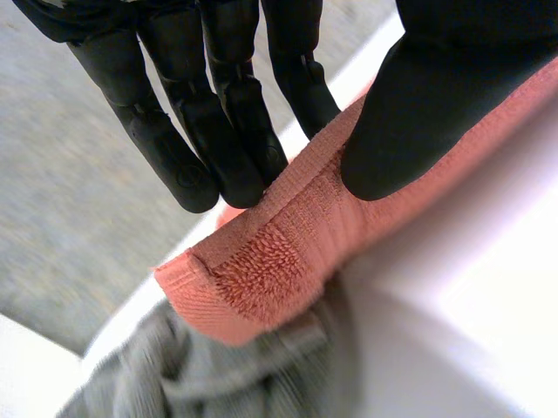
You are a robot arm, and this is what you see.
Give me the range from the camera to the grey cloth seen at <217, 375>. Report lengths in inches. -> ~6.9 in
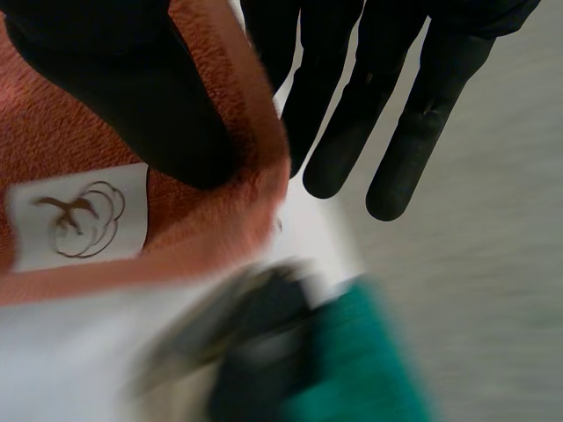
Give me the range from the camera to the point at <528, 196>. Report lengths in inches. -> ~19.6 in
